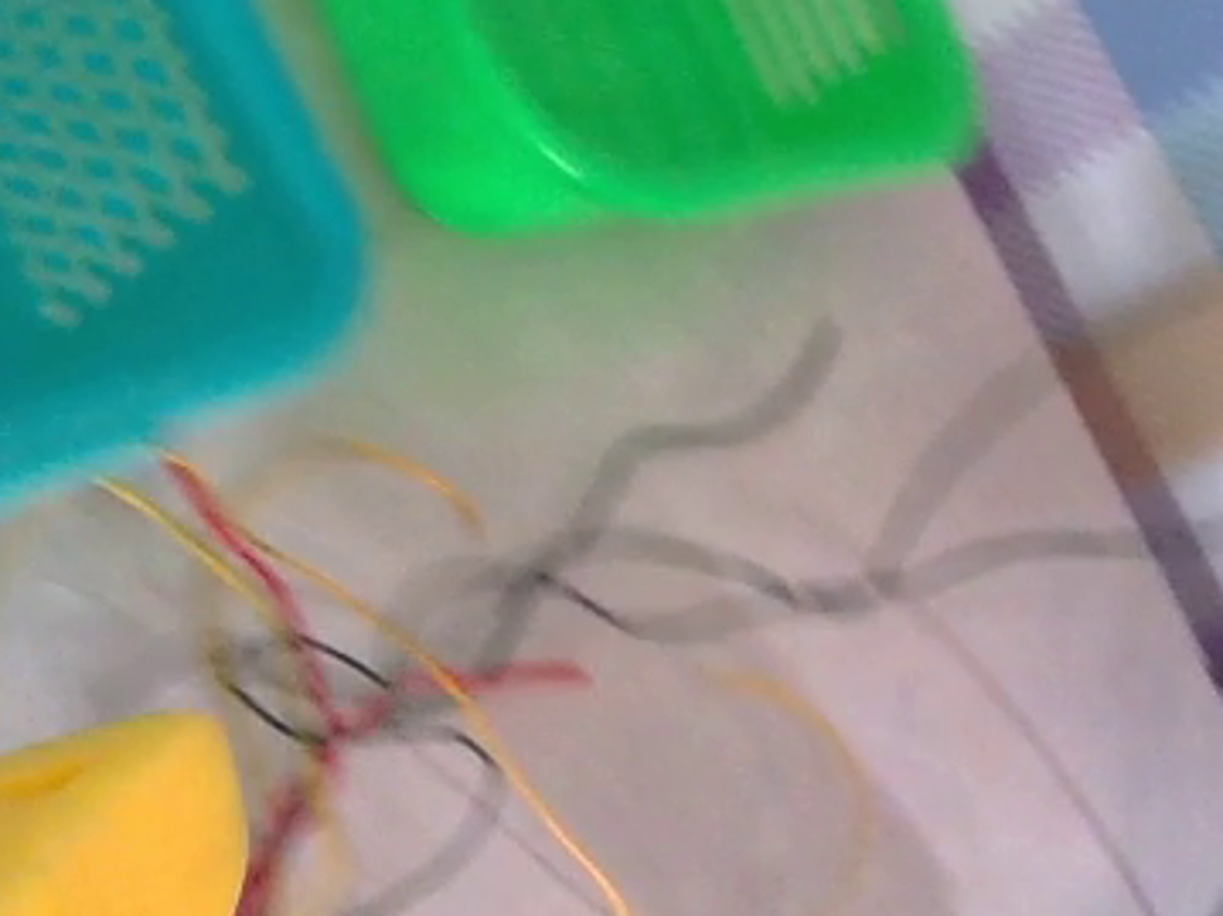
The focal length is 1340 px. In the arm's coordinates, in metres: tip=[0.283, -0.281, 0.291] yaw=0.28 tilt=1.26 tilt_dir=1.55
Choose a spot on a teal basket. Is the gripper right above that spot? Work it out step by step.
Teal basket: at (25, 212)
Going straight down, the gripper lands: below the image
Offset right in the image ≈ -0.035 m
Offset up in the image ≈ 0.191 m
Image right, in the arm's axes = (cos(yaw), sin(yaw)) = (cos(0.28), sin(0.28)) = (0.961, 0.276)
Image up, in the arm's axes = (-sin(yaw), cos(yaw)) = (-0.276, 0.961)
Move = offset right · image right + offset up · image up = -0.035 · (0.961, 0.276) + 0.191 · (-0.276, 0.961) = (-0.086, 0.174) m
Goal = tip + move = (0.283, -0.281) + (-0.086, 0.174) = (0.197, -0.107) m
Length of the move = √((-0.086)² + 0.174²) = 0.194 m
Lined up (within 0.02 m)? 0.194 ≥ 0.02, so no
